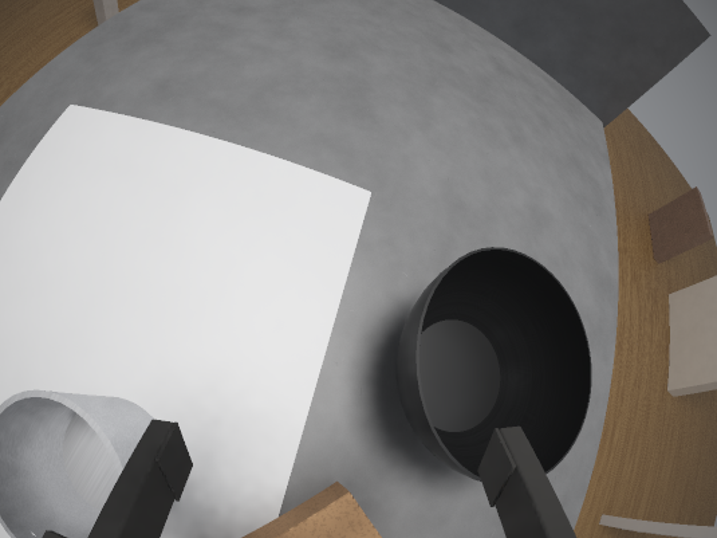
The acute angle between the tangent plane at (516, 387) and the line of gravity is 35°.
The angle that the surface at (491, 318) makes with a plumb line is 35°.
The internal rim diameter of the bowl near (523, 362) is 0.140 m.
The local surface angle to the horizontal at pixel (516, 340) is 58°.
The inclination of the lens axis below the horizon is 62°.
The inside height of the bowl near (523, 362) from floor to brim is 0.072 m.
